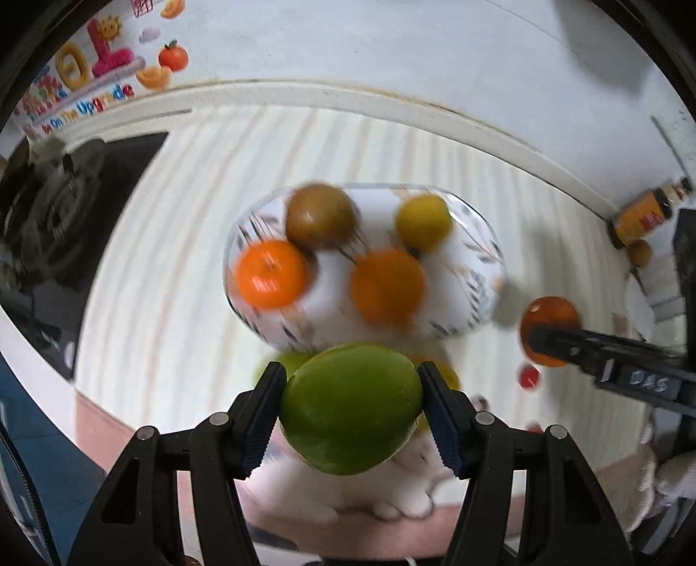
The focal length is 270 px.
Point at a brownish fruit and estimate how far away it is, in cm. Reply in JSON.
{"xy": [320, 216], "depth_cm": 20.3}
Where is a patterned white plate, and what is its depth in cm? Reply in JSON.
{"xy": [479, 244], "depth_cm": 26.6}
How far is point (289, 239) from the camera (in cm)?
22.2
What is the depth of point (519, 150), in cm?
30.7
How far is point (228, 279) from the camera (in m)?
0.220
